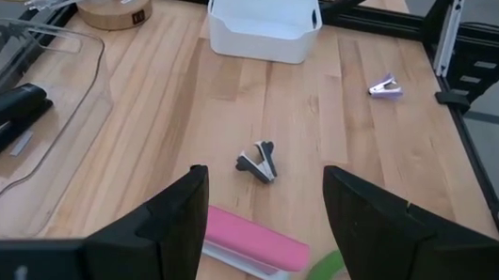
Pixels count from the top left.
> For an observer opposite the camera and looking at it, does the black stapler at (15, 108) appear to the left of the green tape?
no
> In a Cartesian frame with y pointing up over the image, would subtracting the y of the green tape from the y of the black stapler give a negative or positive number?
positive
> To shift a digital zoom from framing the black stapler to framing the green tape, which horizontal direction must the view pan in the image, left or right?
right
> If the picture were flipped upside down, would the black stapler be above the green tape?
no
